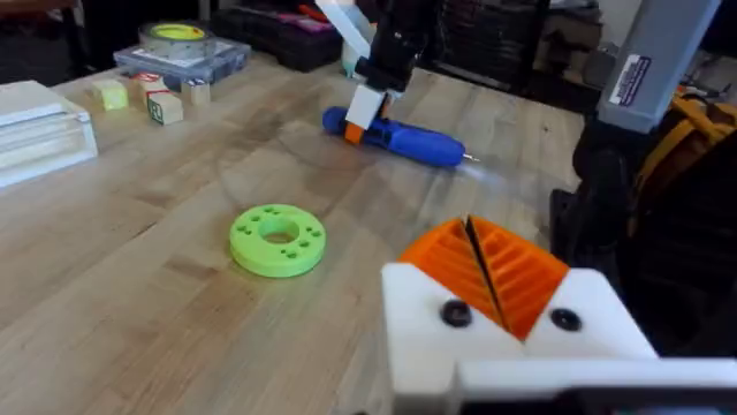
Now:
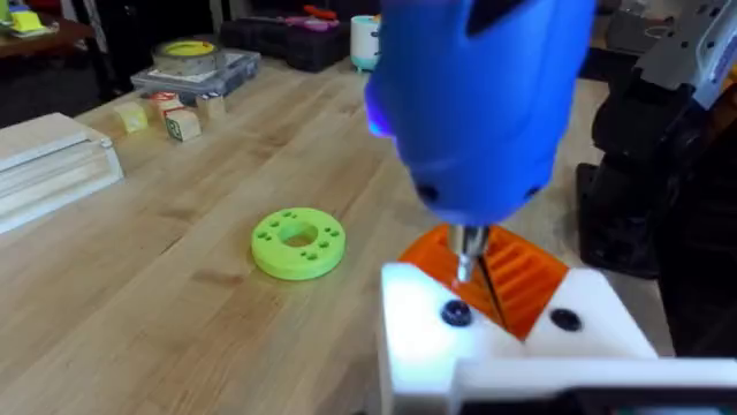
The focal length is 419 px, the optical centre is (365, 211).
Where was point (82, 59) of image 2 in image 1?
[54, 29]
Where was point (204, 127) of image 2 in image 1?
[187, 113]
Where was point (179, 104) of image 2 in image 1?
[162, 87]
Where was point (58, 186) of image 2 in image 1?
[26, 157]
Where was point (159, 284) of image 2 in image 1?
[129, 269]
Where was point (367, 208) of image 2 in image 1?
[349, 211]
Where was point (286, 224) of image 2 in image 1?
[267, 219]
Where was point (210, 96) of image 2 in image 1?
[196, 82]
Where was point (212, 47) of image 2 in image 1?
[202, 34]
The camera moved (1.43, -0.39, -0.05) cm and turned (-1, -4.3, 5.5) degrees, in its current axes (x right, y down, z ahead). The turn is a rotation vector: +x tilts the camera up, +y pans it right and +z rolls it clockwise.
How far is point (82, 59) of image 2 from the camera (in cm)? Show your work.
Same point in image 1: (54, 29)
Lens distortion: small
Corrected for the turn = (54, 29) rotated by (1, 4.3, -5.5) degrees = (83, 58)
Parallax in x = 83 − 82 = 1 px, too small to triangulate
Depth by eye ≈ 316.9 cm
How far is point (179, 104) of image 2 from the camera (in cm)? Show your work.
Same point in image 1: (162, 87)
Lens distortion: small
Corrected for the turn = (162, 87) rotated by (1, 4.3, -5.5) degrees = (188, 101)
Parallax in x = 188 − 179 = 9 px, too small to triangulate
Depth by eye ≈ 59.3 cm
